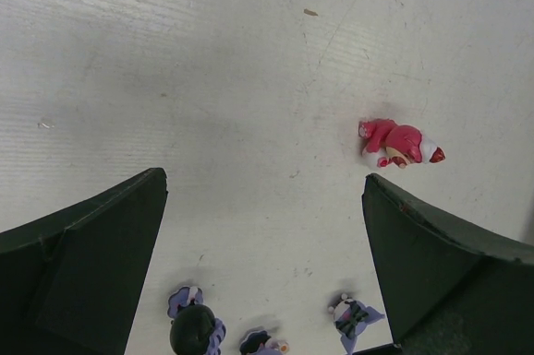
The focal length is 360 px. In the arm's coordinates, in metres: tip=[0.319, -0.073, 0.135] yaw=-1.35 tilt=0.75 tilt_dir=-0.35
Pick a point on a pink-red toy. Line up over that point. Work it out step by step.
Pink-red toy: at (401, 145)
Where the gripper would land: (192, 119)
Error right in the picture ≈ 0.156 m
Error up in the picture ≈ -0.027 m
Picture right, in the arm's axes = (cos(yaw), sin(yaw)) = (cos(-1.35), sin(-1.35)) = (0.219, -0.976)
Picture up, in the arm's axes = (-sin(yaw), cos(yaw)) = (0.976, 0.219)
Move = error right × picture right + error up × picture up = 0.156 × (0.219, -0.976) + (-0.027) × (0.976, 0.219) = (0.008, -0.158) m
Goal = tip + move = (0.319, -0.073) + (0.008, -0.158) = (0.327, -0.231) m
Length of the move = √(0.008² + (-0.158)²) = 0.158 m
Lined up before moving (within 0.02 m)? 0.158 ≥ 0.02, so no
